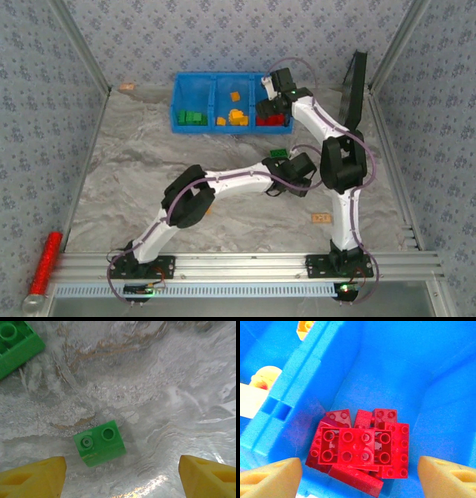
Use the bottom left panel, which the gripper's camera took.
The left/right gap between the gripper fingers and the small green two-stud plastic brick at (98, 443) measures 0.6 in to the left.
Only counting the approach direction, the small green two-stud plastic brick at (98, 443) is forward of the fingertip plane by 0.4 in.
